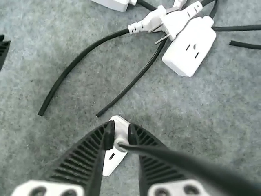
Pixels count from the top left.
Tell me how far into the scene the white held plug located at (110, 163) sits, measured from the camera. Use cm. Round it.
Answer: Close to 17 cm.
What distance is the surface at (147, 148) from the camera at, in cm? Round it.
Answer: 9 cm or so.
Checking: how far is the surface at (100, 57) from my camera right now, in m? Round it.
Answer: Around 0.20 m.
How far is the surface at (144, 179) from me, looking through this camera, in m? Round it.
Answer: The depth is 0.08 m.
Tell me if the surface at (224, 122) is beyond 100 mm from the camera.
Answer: yes
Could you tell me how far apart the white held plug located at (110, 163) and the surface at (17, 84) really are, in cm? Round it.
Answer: Best guess: 13 cm.
